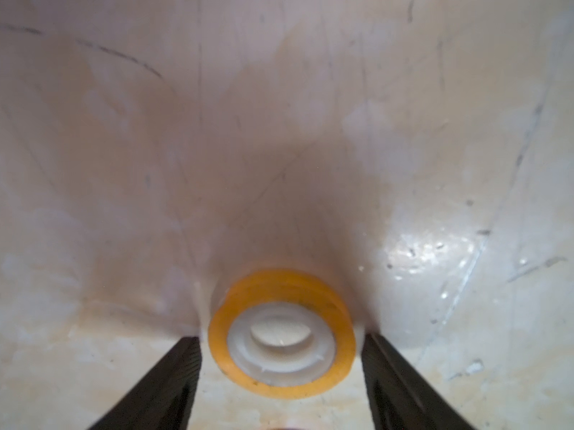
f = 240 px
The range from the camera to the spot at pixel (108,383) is 11 cm.
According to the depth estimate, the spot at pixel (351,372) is 10 cm from the camera.
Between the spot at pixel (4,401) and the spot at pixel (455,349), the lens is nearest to the spot at pixel (455,349).
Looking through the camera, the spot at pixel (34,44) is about 6 cm away.
